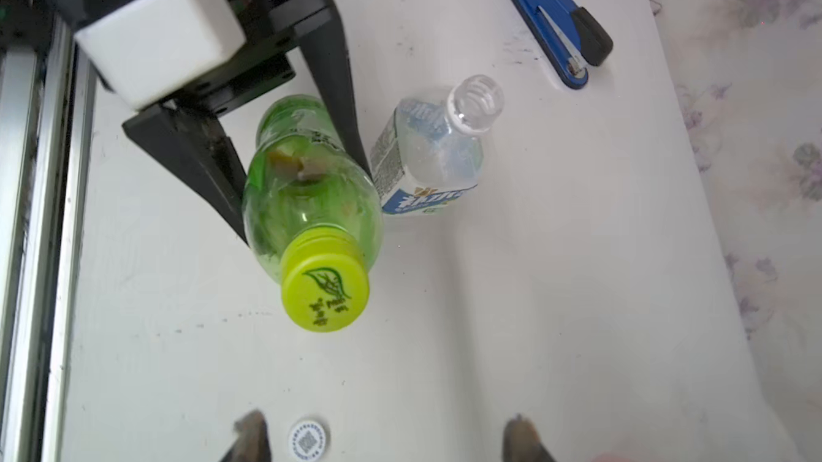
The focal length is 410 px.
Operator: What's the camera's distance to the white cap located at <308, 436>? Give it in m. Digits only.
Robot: 0.336
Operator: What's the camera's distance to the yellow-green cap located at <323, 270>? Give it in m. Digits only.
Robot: 0.135
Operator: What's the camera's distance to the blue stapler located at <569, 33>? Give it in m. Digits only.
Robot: 0.498
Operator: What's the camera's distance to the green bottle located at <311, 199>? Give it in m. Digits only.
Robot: 0.162
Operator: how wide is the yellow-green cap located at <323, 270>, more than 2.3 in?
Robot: No.
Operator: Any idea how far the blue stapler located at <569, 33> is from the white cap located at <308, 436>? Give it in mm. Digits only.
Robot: 495
